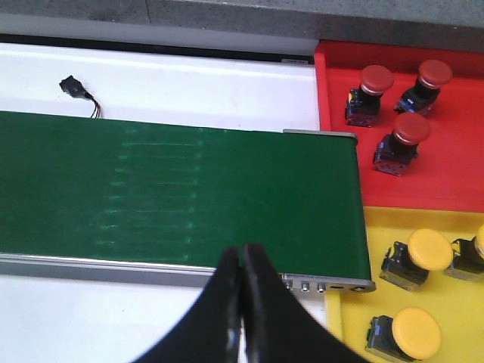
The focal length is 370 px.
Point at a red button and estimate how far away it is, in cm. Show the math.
Location: (376, 79)
Edges: (361, 78), (392, 78)
Size in pixels = 392 - 361 = 31 px
Actual size ~ 3.5 cm
Distance from the camera = focal length * actual size / size in pixels = 370 * 3.5 / 31 = 41.8 cm
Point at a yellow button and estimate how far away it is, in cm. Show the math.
Location: (416, 329)
Edges: (401, 348), (432, 317)
Size in pixels = sqrt((432 - 401)**2 + (348 - 317)**2) = 44 px
Actual size ~ 3.5 cm
Distance from the camera = focal length * actual size / size in pixels = 370 * 3.5 / 44 = 29.4 cm
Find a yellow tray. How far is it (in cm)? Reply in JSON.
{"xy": [454, 300], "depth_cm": 37.1}
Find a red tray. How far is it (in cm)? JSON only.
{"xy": [444, 179], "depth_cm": 44.5}
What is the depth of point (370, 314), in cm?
36.2
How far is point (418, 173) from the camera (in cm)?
44.8
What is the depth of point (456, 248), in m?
0.366
